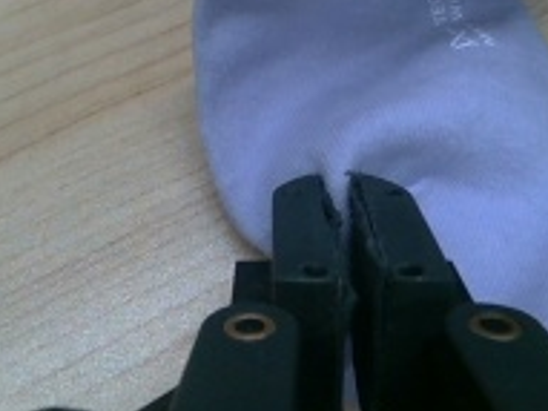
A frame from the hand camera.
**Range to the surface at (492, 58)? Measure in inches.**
5 inches.

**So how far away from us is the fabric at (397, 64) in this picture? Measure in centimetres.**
11 centimetres.

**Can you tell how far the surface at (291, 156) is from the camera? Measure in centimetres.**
10 centimetres.

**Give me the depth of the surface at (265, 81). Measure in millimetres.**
112 millimetres.

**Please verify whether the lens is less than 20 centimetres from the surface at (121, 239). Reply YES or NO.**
YES.

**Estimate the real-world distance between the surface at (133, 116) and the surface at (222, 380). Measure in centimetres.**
8 centimetres.

